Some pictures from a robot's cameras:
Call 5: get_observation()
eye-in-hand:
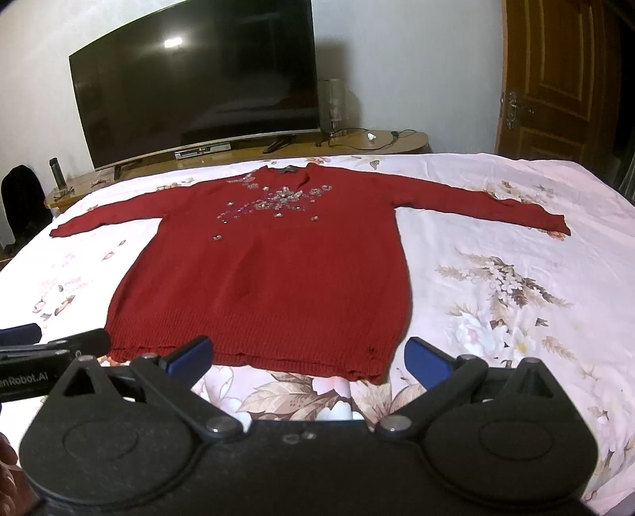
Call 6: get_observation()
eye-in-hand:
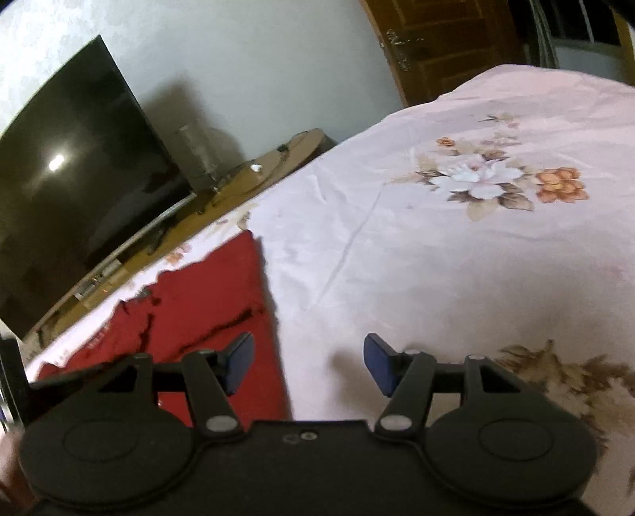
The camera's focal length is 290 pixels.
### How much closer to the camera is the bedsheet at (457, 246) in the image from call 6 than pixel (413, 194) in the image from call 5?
11.4 inches

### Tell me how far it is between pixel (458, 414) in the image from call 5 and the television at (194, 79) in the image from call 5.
Approx. 50.9 inches

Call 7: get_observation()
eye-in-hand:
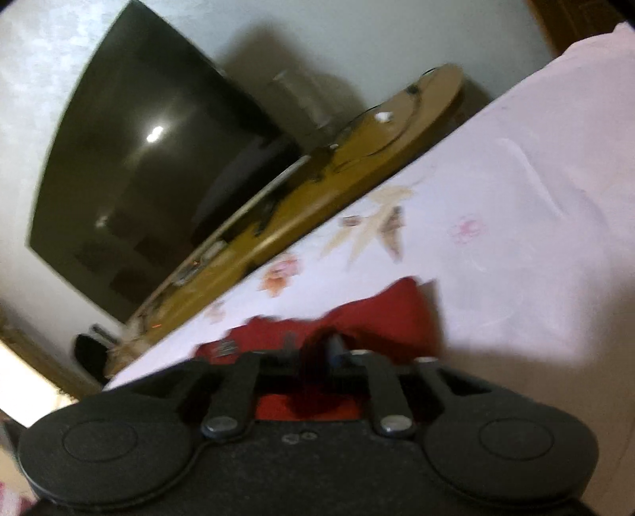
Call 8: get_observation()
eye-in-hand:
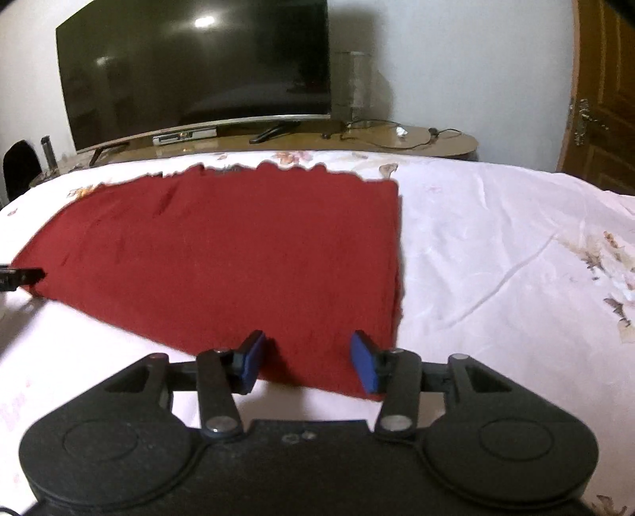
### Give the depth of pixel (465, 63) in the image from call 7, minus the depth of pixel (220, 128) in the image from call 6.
-13.6 inches

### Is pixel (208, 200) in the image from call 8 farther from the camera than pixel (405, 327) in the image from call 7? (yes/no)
Yes

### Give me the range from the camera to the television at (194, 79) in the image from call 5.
Approx. 37.3 inches

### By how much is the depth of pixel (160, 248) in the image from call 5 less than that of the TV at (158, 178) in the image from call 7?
12.1 inches

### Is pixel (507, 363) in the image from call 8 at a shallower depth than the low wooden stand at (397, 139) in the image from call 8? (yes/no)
Yes

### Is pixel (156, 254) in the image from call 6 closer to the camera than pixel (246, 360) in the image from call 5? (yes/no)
No

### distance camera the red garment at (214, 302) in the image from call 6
Approx. 12.8 inches

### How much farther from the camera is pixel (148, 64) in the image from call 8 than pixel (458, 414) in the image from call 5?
26.1 inches

